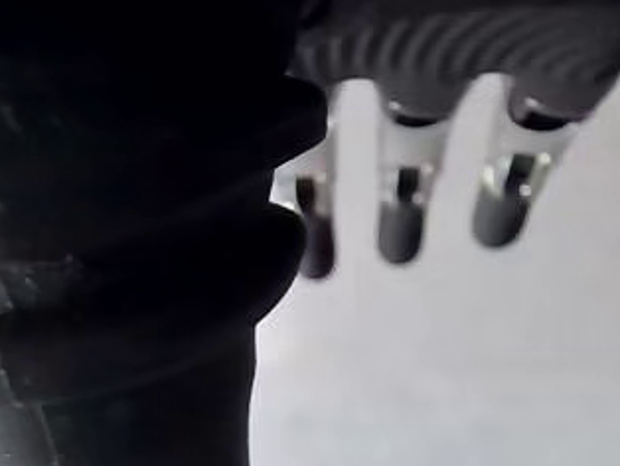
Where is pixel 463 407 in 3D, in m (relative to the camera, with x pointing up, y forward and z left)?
(-0.135, 0.443, -0.118)

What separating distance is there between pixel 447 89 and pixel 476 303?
37.3cm

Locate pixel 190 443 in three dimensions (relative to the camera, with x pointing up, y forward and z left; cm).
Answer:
(-2.5, 7.1, 1.5)

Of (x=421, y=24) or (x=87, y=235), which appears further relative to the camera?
(x=421, y=24)

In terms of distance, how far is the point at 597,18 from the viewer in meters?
0.088

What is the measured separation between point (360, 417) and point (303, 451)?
0.171ft

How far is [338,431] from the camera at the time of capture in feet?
1.477

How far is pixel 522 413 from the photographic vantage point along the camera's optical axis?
17.17 inches

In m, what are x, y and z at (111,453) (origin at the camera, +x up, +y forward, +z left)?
(-0.024, 0.065, 0.022)

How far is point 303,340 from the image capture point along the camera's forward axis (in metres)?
0.472

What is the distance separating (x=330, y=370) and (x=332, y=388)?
14 millimetres

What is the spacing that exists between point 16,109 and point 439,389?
44.0 cm

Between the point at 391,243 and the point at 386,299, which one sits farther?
the point at 386,299

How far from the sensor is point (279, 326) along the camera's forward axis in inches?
18.78

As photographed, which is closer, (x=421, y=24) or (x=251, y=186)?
(x=251, y=186)

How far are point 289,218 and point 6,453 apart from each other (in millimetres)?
40

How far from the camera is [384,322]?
46.8 cm

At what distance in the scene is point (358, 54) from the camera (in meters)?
0.096

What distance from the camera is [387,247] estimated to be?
224 millimetres

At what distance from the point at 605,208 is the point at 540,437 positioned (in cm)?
19.1

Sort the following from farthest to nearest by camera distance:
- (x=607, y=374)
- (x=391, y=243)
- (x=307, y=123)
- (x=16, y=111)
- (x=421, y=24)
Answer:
1. (x=607, y=374)
2. (x=391, y=243)
3. (x=421, y=24)
4. (x=307, y=123)
5. (x=16, y=111)

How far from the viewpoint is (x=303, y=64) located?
87mm

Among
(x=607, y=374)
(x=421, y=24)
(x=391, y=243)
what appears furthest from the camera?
(x=607, y=374)
